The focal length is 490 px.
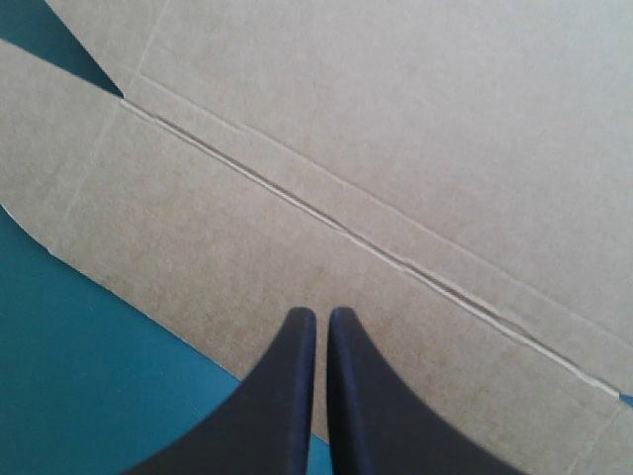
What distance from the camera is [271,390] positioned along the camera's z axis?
8.1cm

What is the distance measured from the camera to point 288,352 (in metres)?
0.094

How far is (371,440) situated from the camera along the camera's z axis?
67 mm

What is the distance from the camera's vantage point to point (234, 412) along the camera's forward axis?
0.074 meters

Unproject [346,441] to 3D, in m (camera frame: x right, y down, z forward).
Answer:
(0.005, 0.034, 0.074)

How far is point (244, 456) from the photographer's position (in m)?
0.062

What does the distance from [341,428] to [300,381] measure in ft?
0.034

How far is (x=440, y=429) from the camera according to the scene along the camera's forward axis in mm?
72

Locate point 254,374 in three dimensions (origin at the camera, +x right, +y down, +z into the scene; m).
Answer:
(-0.011, 0.028, 0.087)

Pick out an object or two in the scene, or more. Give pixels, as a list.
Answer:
- brown board [396,119]

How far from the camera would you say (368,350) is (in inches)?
3.82

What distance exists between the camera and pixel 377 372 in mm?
89

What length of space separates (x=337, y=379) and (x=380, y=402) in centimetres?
1.4
